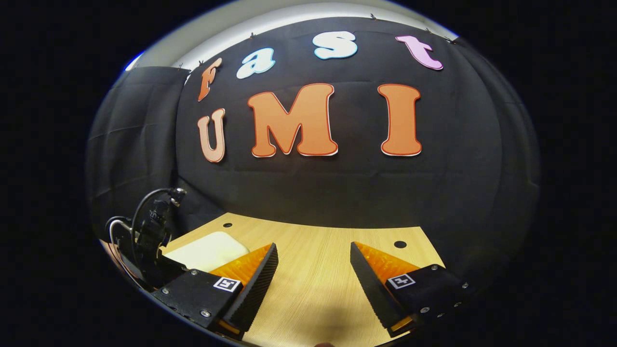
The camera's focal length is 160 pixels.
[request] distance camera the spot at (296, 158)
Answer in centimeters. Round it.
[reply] I'd say 57 cm.
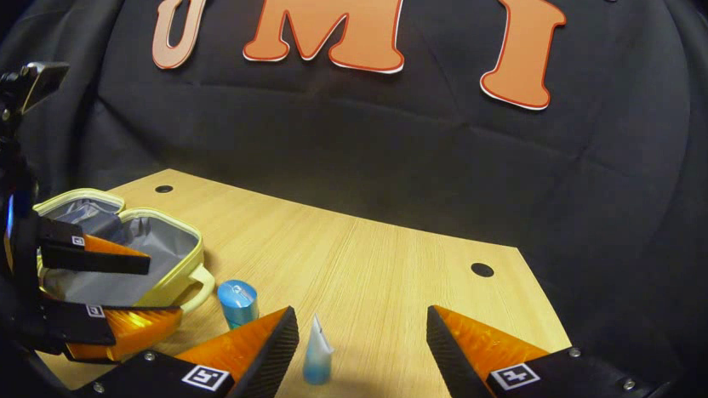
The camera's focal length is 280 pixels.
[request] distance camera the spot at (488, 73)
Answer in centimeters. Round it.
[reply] I'd say 42 cm.
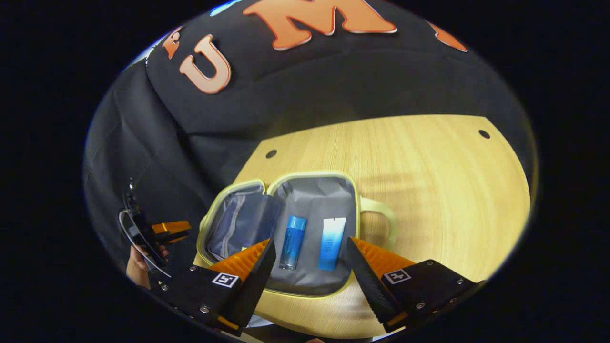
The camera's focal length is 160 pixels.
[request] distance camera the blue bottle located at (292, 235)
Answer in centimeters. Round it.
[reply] I'd say 29 cm.
